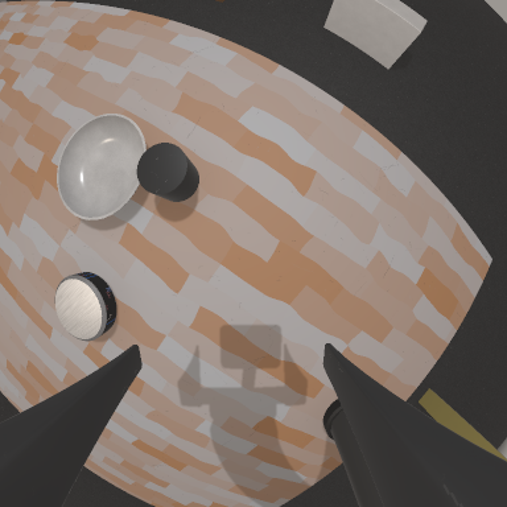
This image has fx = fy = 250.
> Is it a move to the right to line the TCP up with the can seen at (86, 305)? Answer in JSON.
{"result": false}
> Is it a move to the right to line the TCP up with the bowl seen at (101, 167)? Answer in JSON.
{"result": false}
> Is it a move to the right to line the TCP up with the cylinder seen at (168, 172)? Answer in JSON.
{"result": false}
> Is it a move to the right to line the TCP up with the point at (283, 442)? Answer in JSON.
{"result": true}
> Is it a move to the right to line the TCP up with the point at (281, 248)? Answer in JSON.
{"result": true}
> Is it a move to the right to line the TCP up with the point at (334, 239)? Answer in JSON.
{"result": true}
